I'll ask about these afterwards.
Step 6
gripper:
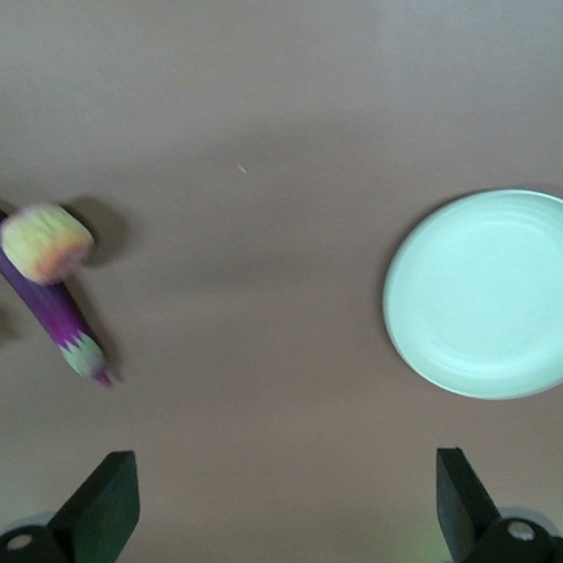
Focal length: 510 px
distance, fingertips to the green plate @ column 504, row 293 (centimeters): 40.3
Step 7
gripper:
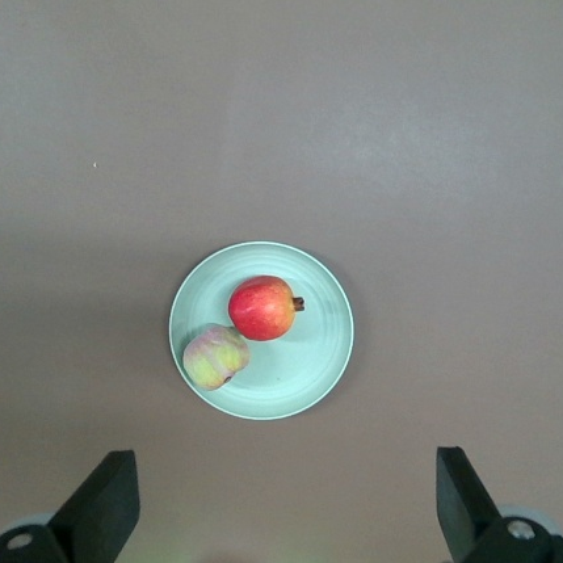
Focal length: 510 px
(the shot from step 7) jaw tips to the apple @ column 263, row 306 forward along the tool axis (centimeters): 38.7
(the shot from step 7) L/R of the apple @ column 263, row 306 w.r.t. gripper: left
